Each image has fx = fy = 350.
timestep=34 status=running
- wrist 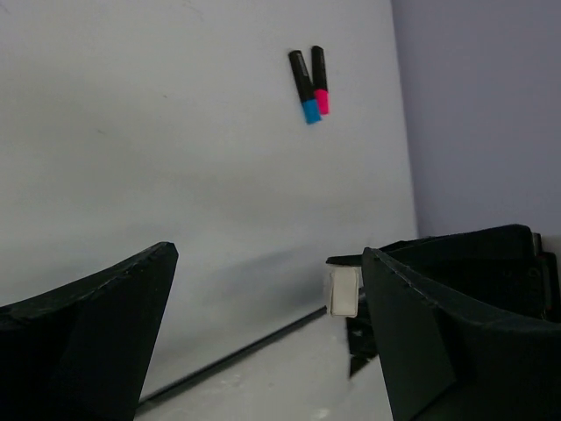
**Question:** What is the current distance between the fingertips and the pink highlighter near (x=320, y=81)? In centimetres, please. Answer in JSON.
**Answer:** {"value_cm": 44.0}

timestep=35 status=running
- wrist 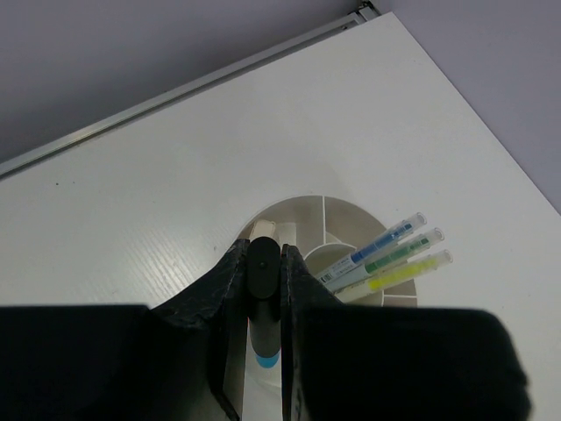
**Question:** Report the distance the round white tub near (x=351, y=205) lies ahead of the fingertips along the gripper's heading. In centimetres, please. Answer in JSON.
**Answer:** {"value_cm": 9.3}

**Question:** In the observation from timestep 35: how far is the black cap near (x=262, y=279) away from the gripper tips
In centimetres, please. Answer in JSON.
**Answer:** {"value_cm": 3.5}

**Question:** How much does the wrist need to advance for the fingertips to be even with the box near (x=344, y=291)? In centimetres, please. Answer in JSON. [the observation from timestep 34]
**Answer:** {"value_cm": 1.6}

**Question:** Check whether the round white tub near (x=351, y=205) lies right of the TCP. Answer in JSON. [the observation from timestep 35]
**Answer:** {"value": true}

